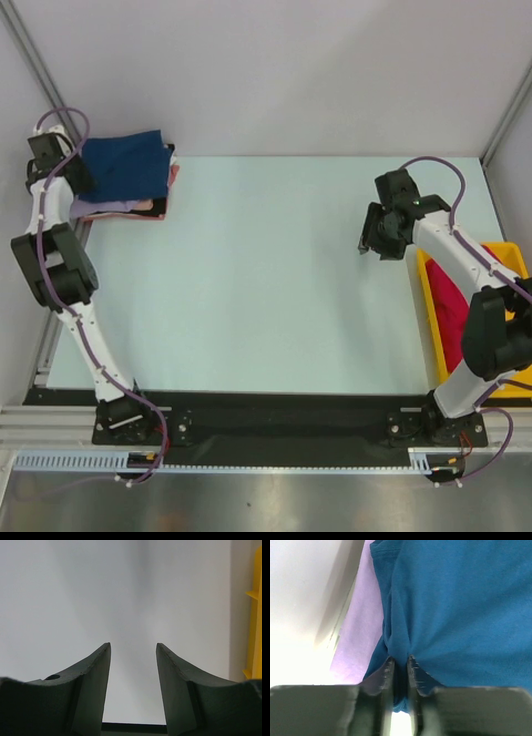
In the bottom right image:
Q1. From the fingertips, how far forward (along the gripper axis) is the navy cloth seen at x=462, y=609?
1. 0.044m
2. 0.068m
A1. 1

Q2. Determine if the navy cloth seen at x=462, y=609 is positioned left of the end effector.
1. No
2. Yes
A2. 1

